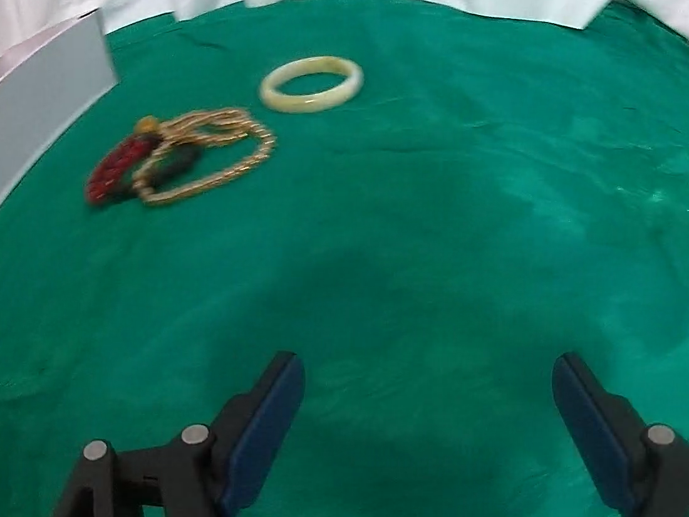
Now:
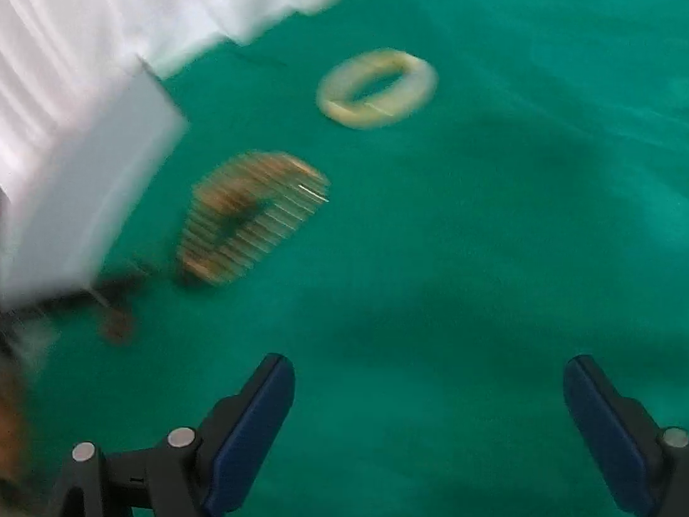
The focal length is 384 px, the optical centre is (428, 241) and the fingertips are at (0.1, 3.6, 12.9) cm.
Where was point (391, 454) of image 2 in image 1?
[311, 411]
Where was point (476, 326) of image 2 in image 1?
[391, 295]
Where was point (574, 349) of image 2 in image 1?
[481, 324]
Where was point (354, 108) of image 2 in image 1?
[286, 95]
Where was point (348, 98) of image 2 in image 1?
[281, 86]
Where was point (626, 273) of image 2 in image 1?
[527, 265]
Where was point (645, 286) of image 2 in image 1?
[544, 277]
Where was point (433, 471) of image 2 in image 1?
[351, 429]
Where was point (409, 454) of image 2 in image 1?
[328, 411]
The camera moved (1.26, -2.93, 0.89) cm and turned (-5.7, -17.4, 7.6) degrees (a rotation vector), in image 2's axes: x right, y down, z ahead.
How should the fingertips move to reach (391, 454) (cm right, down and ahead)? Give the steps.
Match in image 1: (311, 411)
Lens distortion: too large to triangulate
Estimated depth ≈ 12.8 cm
Right of the camera ≈ -1.4 cm
Down from the camera ≈ 8.0 cm
From the fingertips = (right, down, depth) - fingertips = (-1.4, 8.0, 12.8) - (0.1, 3.6, 12.9) = (-1.5, 4.4, -0.1) cm
Between the fingers? no
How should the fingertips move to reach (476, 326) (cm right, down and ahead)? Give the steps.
Match in image 1: (391, 295)
Lens distortion: small
Without the rotation = (391, 295) rotated by (5.7, 17.4, -7.6) degrees = (514, 254)
Shift in y = 254 - 326 = -72 px
Pixels from centre = 254 - 241 = 13 px
Depth = (focal length × move down - pixels from centre × move ahead) / shift = (384 × (-2.93) - 13 × 0.89) / (-72) = (-1125.12 - 11.57) / (-72) = -1136.69 / (-72) = 15.8 cm
Right of the camera = (x - centre x) × depth / focal length = (476 - 428) × 15.8 / 384 = 2.0 cm
Down from the camera = (y - centre y) × depth / focal length = (326 - 241) × 15.8 / 384 = 3.5 cm
From the fingertips = (right, down, depth) - fingertips = (2.0, 3.5, 15.8) - (0.1, 3.6, 12.9) = (1.9, -0.1, 2.9) cm
Between the fingers? no
